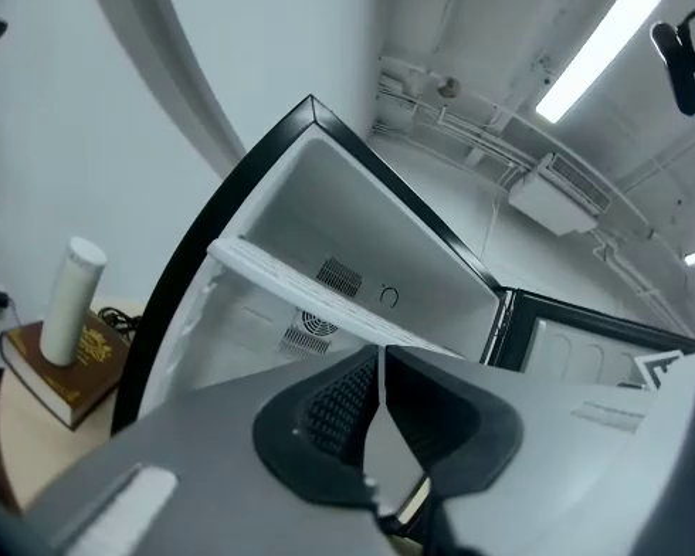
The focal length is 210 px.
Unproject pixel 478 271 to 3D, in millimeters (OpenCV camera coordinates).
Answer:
(183, -5, 268)

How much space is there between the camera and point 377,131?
194.5 cm

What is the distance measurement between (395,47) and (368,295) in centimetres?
194.9

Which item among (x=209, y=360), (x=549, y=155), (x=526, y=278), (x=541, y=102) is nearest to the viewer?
(x=209, y=360)

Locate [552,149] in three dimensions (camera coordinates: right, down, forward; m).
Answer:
(1.927, -1.171, 1.248)

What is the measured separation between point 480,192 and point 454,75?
1213mm

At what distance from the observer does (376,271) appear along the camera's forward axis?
1.430 ft

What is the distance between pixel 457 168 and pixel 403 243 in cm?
228.4

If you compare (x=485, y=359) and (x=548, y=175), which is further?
(x=548, y=175)

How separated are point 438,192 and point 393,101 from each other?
1010mm

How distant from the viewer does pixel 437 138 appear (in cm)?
177.1

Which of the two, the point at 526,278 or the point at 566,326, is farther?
the point at 526,278

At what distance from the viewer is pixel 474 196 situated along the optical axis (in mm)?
1909

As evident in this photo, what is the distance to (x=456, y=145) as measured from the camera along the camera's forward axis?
69.21 inches

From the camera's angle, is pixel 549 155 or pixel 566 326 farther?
pixel 549 155

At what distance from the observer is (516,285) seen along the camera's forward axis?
1.824 m

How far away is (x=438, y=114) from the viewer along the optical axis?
146.7 centimetres

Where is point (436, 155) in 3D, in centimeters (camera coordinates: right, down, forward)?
(91.7, -128.8, 189.7)

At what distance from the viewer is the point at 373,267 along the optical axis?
1.411 feet

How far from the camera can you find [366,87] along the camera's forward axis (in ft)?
4.397

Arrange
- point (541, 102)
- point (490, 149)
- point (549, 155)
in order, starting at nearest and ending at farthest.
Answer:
point (541, 102) → point (549, 155) → point (490, 149)

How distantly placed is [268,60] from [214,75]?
10.54 inches

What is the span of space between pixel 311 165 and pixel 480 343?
1.150 ft
